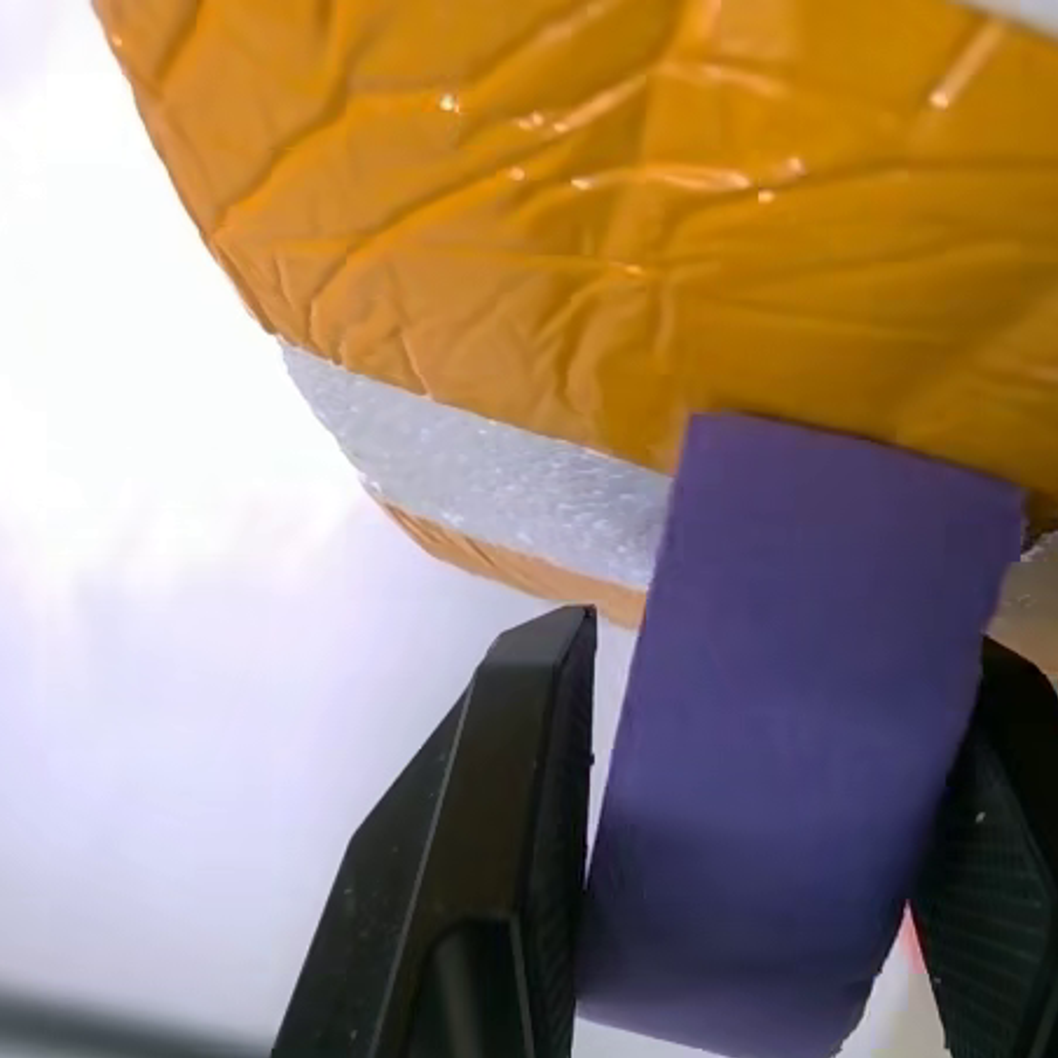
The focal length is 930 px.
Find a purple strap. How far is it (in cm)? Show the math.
Position in the image: (799, 726)
Opposite edges: (622, 703), (944, 787)
Size in the image = √((944 − 622)² + (787 − 703)²) = 333 px
Actual size ≈ 2.6 cm
Distance from the camera = focal length × actual size / size in the image = 930 × 2.6 / 333 = 7.3 cm
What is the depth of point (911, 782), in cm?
7.2
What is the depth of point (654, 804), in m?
0.075
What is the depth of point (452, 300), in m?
0.073
